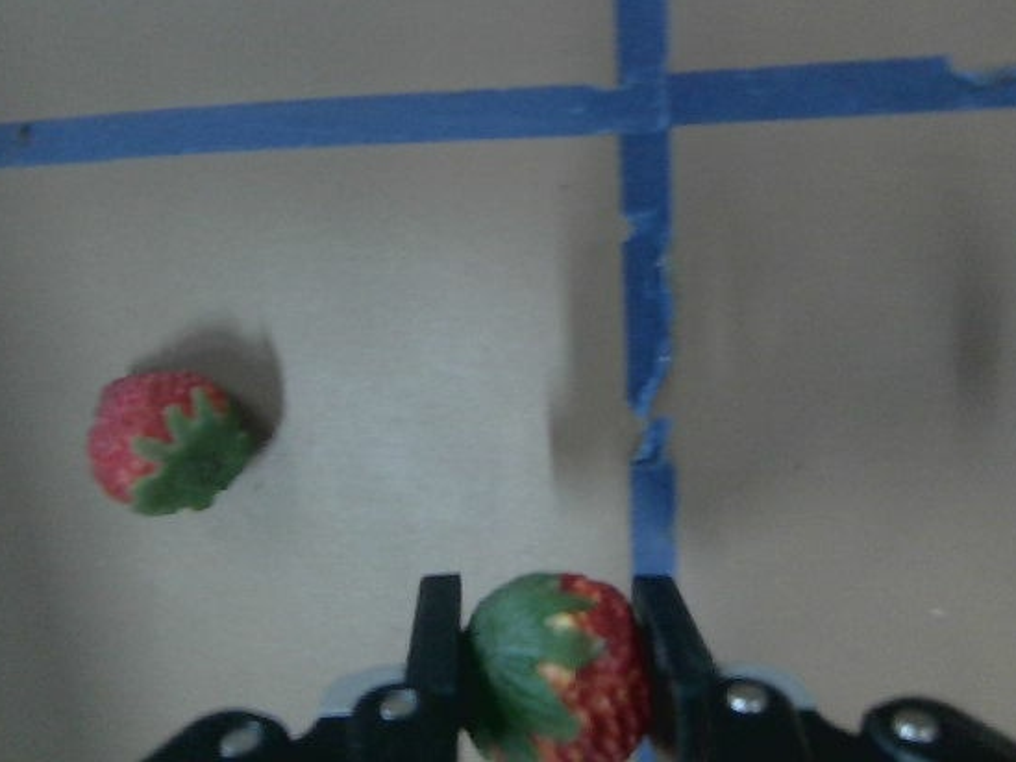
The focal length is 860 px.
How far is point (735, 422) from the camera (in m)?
0.17
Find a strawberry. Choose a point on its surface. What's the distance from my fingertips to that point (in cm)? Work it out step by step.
Where the fingertips would meet: at (547, 629), depth ≈ 16.0 cm
Strawberry: at (556, 670), depth ≈ 12.4 cm
Forward = object depth - fingertip depth = 12.4 - 16.0 = -3.6 cm
Right of the fingertips ≈ -0.1 cm
Down from the fingertips ≈ -0.7 cm
Total distance = √(forward² + right² + down²) = √((-3.6)² + (-0.1)² + (-0.7)²) = 3.7 cm
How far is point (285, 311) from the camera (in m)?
0.19
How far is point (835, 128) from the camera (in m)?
0.16
